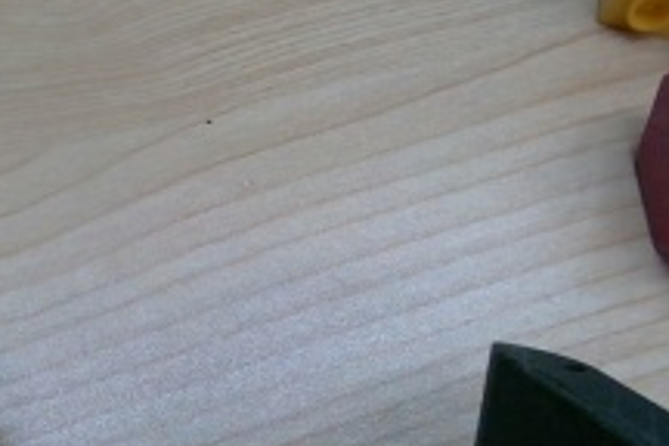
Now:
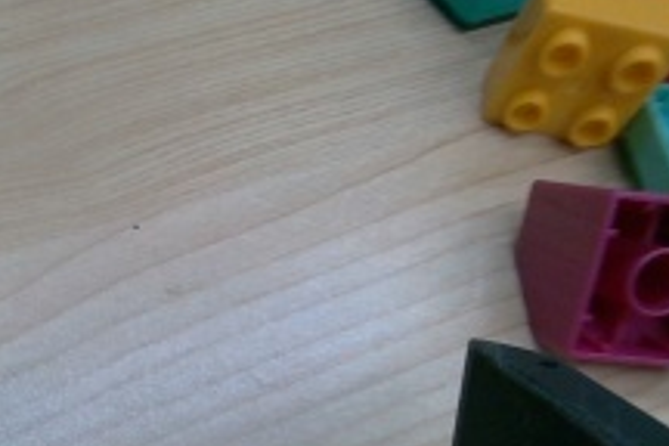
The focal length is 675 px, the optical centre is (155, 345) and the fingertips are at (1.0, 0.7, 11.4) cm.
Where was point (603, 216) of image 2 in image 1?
out of view
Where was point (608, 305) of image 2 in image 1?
out of view
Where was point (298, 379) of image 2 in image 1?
[384, 281]
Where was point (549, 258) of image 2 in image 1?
out of view
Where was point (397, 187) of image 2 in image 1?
[500, 89]
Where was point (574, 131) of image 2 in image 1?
out of view
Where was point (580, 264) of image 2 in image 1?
out of view
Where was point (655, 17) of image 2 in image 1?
out of view
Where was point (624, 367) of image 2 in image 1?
out of view
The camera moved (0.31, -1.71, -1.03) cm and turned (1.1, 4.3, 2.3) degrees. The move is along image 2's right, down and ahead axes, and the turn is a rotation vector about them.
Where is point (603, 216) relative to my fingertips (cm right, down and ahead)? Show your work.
Match in image 1: out of view, so can't triangulate
Depth ≈ 12.1 cm
Right of the camera = (x − centre x) × depth / focal length = (603 − 155) × 12.1 / 675 = 8.0 cm
Down from the camera = (y − centre y) × depth / focal length = (216 − 345) × 12.1 / 675 = -2.3 cm
Offset = (right, down, depth) − fingertips = (8.0, -2.3, 12.1) − (1.0, 0.7, 11.4) = (7.0, -3.0, 0.7) cm
Is that point where the fingertips would close? no
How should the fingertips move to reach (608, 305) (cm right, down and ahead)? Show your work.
Match in image 1: out of view, so can't triangulate
Depth ≈ 13.1 cm
Right of the camera = (x − centre x) × depth / focal length = (608 − 155) × 13.1 / 675 = 8.8 cm
Down from the camera = (y − centre y) × depth / focal length = (305 − 345) × 13.1 / 675 = -0.8 cm
Offset = (right, down, depth) − fingertips = (8.8, -0.8, 13.1) − (1.0, 0.7, 11.4) = (7.8, -1.5, 1.7) cm
Is that point where the fingertips would close? no
